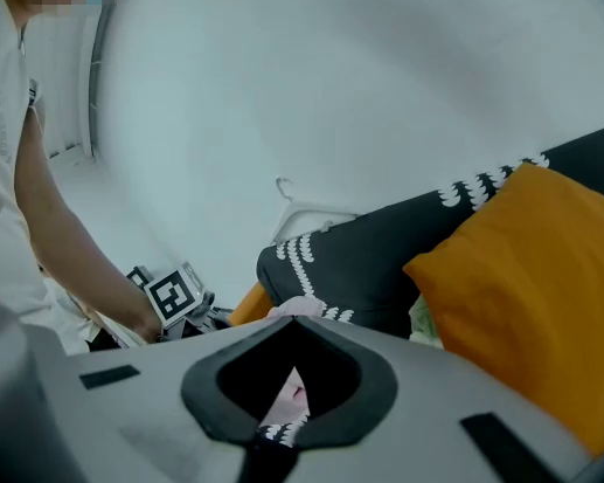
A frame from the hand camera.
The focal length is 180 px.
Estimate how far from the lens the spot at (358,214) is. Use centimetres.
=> 50.5
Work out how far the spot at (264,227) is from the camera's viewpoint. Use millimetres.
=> 698
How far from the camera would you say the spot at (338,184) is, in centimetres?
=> 48.5
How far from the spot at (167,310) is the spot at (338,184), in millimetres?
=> 484
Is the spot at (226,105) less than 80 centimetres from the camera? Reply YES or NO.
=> YES
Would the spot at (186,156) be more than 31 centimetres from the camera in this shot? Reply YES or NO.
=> YES
